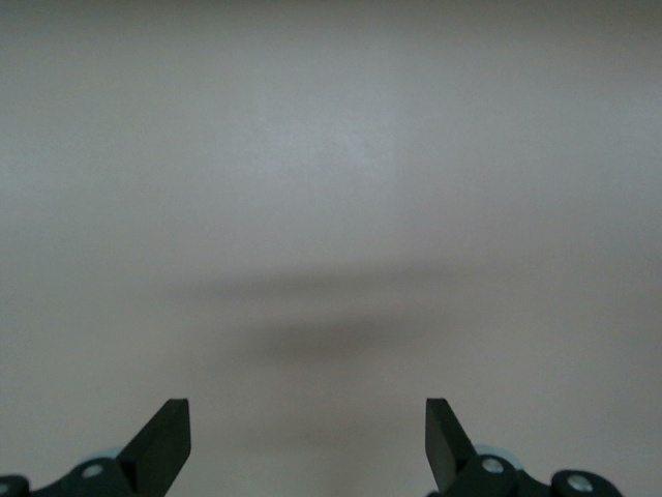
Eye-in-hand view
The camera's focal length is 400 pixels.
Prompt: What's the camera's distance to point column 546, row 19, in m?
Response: 0.537 m

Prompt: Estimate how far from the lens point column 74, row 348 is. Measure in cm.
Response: 58.2 cm

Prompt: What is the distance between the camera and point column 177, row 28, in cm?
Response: 52.7 cm

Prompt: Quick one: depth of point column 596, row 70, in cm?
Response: 54.8 cm

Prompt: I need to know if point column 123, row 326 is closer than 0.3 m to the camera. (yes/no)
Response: no

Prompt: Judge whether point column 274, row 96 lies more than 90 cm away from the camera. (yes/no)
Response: no

